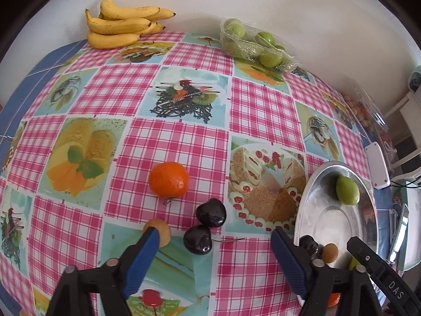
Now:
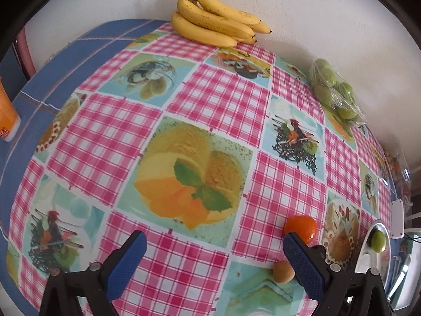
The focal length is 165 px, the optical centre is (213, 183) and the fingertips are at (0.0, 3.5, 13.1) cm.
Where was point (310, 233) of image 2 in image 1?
[175, 183]
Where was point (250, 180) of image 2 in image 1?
[122, 145]
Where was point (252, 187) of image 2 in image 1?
[122, 151]
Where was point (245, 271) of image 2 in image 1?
[118, 233]
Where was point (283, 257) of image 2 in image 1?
[161, 217]
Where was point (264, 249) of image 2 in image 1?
[136, 209]
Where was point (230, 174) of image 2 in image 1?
[104, 145]
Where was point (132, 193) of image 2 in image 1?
[45, 179]
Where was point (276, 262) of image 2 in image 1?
[147, 222]
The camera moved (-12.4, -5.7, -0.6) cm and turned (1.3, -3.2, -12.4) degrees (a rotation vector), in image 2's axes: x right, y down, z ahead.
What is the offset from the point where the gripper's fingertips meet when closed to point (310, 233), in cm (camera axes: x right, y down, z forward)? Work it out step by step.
In image 1: (175, 183)
Lens distortion: too large to triangulate
Depth by eye ≈ 14.0 cm
Right of the camera ≈ 9.8 cm
Down from the camera ≈ 5.0 cm
Offset = (right, down, depth) - fingertips = (9.8, 5.0, 14.0) - (0.0, 3.5, 13.1) = (9.8, 1.5, 0.9) cm
Would closing now pinch that exact spot? no
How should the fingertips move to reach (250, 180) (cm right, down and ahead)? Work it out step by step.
In image 1: (122, 145)
Lens distortion: too large to triangulate
Depth by eye ≈ 17.6 cm
Right of the camera = (x - centre x) * depth / focal length = (250 - 213) * 17.6 / 165 = 3.9 cm
Down from the camera = (y - centre y) * depth / focal length = (180 - 183) * 17.6 / 165 = -0.3 cm
Offset = (right, down, depth) - fingertips = (3.9, -0.3, 17.6) - (0.0, 3.5, 13.1) = (3.9, -3.8, 4.5) cm
Would closing now pinch that exact spot? no
